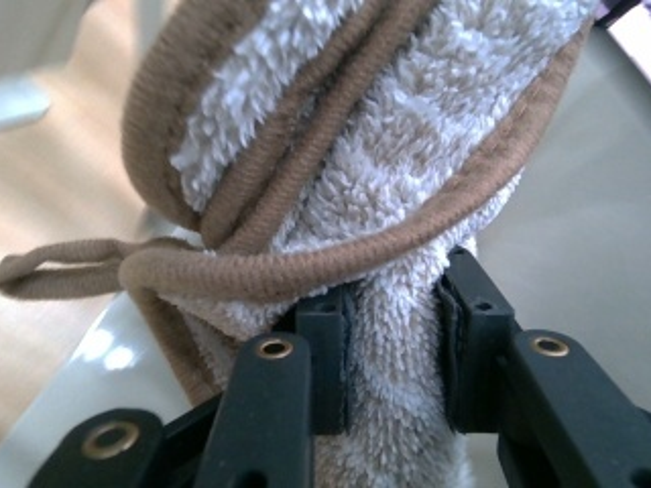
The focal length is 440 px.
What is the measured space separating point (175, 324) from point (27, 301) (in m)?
0.098

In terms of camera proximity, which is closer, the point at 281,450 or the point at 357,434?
the point at 281,450

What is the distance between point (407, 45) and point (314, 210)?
3.4 centimetres

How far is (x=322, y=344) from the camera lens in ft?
0.241

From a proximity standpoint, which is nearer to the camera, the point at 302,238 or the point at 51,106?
the point at 302,238

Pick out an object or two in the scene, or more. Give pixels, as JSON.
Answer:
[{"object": "grey plate", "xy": [633, 253]}]

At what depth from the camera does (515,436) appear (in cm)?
6.8

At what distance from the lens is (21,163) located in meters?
0.180

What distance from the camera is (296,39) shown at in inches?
2.85

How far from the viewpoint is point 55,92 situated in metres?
0.207

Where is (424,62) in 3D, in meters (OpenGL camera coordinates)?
(0.017, 0.032, -0.076)

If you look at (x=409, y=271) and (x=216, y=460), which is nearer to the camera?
(x=216, y=460)

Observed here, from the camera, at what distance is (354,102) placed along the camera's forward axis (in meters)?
0.079

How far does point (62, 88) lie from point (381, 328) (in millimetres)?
206

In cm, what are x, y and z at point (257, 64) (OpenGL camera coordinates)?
(-1.1, 2.9, -7.3)

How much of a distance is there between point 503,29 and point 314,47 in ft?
0.111

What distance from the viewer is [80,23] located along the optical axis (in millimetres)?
234

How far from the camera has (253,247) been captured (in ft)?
0.270
